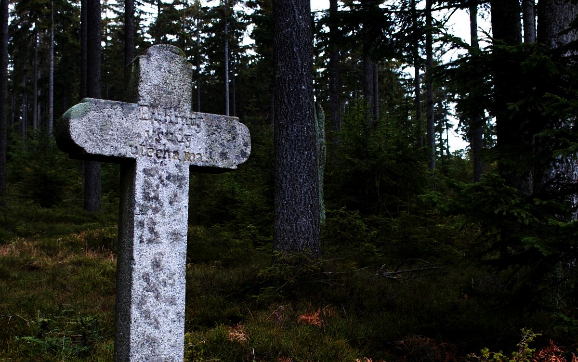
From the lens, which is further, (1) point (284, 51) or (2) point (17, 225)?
(2) point (17, 225)

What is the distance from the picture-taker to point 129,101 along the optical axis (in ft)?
11.0

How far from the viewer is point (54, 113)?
42.0 meters

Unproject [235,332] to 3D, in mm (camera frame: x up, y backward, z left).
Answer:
(-1588, -4637, 558)

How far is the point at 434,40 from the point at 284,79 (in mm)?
2522

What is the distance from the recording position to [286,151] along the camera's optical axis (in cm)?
704

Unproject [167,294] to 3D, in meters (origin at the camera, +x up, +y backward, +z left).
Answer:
(-0.83, -3.23, 0.88)

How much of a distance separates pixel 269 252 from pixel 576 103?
6.66m

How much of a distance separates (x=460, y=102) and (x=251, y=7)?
2760 centimetres

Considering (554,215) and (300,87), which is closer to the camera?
(554,215)

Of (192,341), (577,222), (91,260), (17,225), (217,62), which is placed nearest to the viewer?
(577,222)

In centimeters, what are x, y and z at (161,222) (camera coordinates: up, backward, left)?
(-31, -324, 94)

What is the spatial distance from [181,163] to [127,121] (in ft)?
1.61

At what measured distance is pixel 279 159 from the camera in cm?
707

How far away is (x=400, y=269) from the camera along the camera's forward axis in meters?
8.04

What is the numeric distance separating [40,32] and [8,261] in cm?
3419

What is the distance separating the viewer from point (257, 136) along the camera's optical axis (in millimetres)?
20266

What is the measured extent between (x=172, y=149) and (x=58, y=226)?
1011 centimetres

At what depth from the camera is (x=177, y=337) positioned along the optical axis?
3.29 meters

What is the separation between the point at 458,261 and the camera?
890 centimetres

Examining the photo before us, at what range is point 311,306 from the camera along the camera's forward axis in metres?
5.71

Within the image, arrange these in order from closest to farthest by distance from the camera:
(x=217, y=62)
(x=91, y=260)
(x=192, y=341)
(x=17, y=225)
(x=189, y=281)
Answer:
1. (x=192, y=341)
2. (x=189, y=281)
3. (x=91, y=260)
4. (x=17, y=225)
5. (x=217, y=62)

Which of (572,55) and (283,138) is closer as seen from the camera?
(572,55)
